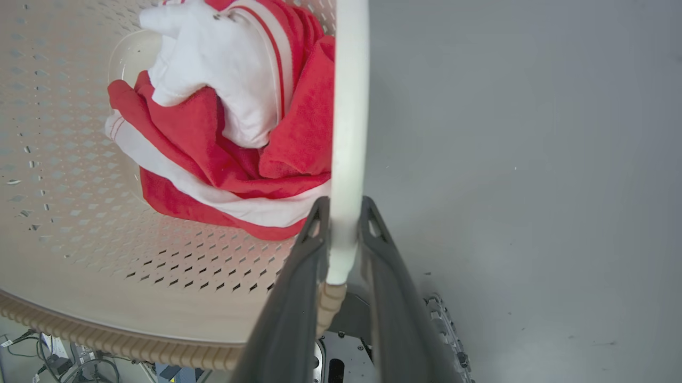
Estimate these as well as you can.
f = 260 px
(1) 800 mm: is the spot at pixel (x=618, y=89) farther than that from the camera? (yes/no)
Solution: no
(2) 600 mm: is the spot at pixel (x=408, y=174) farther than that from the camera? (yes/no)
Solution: no
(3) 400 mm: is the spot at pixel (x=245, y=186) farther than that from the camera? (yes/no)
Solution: no
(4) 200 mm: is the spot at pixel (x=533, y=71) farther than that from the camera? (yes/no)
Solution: yes
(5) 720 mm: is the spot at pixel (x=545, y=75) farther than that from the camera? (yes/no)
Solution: no
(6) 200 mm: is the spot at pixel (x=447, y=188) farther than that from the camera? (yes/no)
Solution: yes
